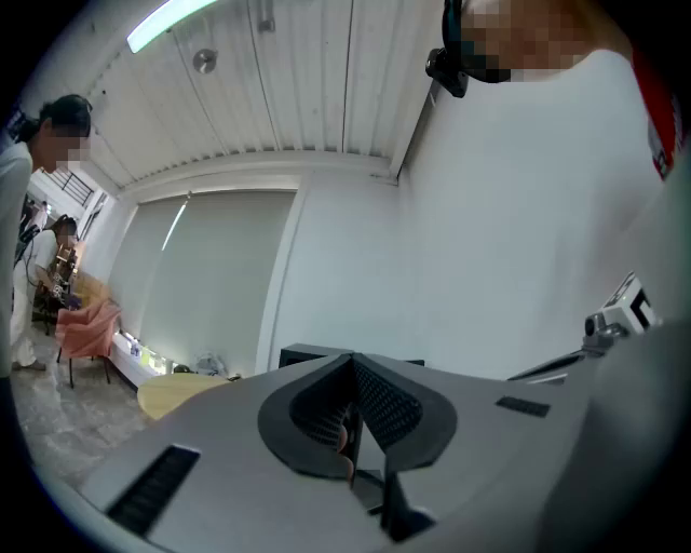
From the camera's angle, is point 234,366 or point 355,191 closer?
point 234,366

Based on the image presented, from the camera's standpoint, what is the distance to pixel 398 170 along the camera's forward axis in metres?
1.48

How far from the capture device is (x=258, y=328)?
1.21 m

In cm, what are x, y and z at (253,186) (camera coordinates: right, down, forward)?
(-111.6, -104.9, 163.8)

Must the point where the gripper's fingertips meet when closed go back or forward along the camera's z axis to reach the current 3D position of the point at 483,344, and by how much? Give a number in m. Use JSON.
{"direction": "forward", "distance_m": 0.358}

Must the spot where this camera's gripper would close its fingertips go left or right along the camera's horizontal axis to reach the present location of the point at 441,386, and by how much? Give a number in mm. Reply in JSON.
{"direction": "right", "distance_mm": 32}

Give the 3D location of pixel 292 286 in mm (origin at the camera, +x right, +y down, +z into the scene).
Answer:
(-410, 86, 1166)

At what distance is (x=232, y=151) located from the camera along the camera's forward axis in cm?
146.7

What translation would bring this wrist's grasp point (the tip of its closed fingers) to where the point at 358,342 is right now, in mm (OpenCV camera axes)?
(68, 409, 954)

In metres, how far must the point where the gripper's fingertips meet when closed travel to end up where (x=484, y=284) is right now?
0.66

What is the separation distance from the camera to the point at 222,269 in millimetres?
1348

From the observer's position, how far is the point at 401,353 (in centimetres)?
104.8

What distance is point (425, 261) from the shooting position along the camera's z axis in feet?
3.40

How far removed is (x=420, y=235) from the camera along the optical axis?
3.772 feet

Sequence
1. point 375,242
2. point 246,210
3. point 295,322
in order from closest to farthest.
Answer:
point 295,322, point 375,242, point 246,210

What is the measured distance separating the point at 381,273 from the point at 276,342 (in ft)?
2.99

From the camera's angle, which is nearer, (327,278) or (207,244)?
(327,278)

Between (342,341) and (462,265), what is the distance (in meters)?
0.85

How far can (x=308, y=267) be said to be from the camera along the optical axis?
4.003 feet

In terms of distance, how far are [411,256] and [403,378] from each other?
1.22 m

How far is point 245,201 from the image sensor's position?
1.62 metres

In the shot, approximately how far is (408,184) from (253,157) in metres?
1.74

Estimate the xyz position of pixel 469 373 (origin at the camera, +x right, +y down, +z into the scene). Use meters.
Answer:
(0.470, 0.381, 0.492)

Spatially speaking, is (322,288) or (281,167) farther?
(281,167)

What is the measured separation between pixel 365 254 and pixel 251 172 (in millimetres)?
1617

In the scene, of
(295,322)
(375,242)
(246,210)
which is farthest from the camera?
(246,210)

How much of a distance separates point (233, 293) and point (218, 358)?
1.944ft
